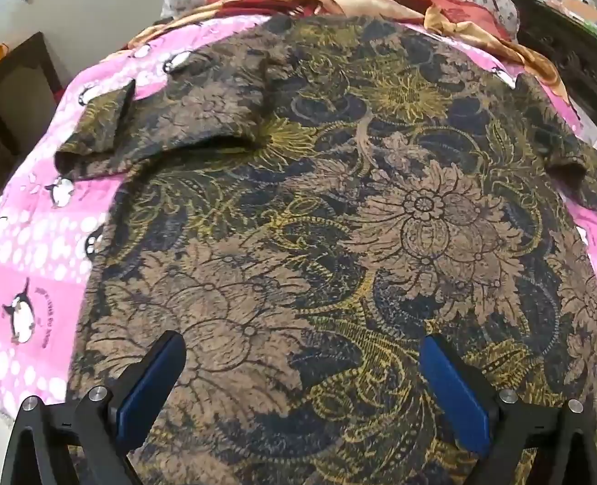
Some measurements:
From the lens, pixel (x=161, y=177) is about 21.8 centimeters away.
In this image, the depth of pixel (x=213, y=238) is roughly 18.6 centimeters.
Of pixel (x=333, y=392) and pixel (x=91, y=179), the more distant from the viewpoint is pixel (x=91, y=179).
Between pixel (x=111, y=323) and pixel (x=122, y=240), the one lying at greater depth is pixel (x=122, y=240).
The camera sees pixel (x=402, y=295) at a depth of 15.8 centimeters.
